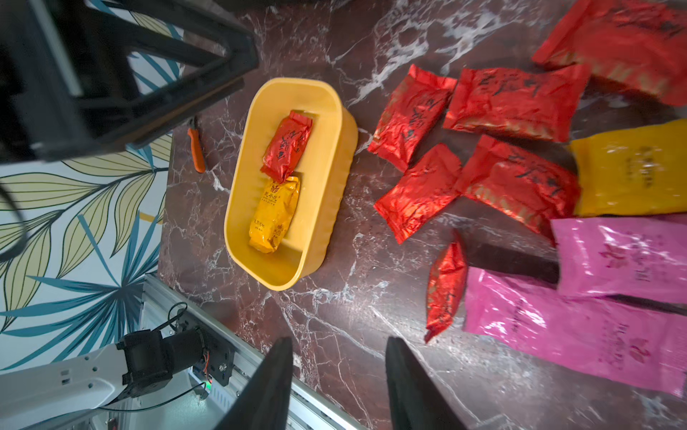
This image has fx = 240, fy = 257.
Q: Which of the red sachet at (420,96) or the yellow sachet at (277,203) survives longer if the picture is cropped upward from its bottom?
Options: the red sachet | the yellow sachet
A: the red sachet
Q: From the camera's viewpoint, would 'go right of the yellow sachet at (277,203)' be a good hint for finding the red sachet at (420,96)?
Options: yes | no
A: yes
